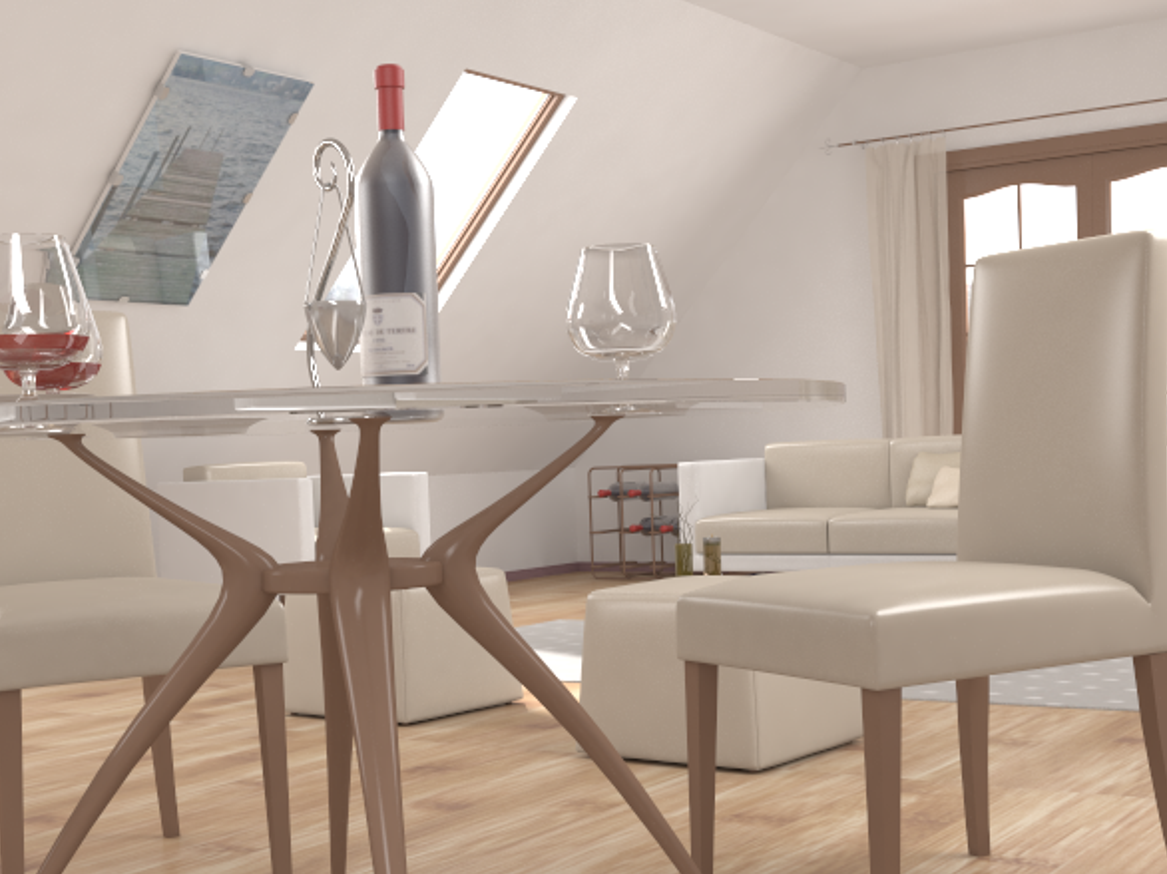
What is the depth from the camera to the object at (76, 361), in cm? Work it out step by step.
Edges: (87, 302), (37, 392)
Actual size across the view ≈ 13.9 cm
Size in the image = √((87 − 37)² + (392 − 302)²) = 103 px
Focal length ≈ 1770 px
Depth = focal length × actual size / size in the image = 1770 × 13.9 / 103 = 238.9 cm
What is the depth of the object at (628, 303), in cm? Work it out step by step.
Edges: (621, 243), (621, 378)
Actual size across the view ≈ 16.7 cm
Size in the image = 378 − 243 = 135 px
Depth = focal length × actual size / size in the image = 1770 × 16.7 / 135 = 219.0 cm
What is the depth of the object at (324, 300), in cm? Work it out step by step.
Edges: (334, 140), (333, 369)
Actual size across the view ≈ 27.8 cm
Size in the image = √((334 − 333)² + (369 − 140)²) = 229 px
Depth = focal length × actual size / size in the image = 1770 × 27.8 / 229 = 214.9 cm
